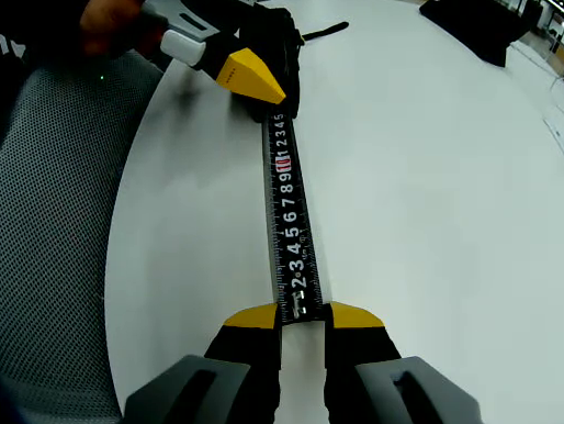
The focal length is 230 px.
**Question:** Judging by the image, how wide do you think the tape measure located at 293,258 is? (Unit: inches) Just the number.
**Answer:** 0.9

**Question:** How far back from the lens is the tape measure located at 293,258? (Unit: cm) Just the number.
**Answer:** 11.4

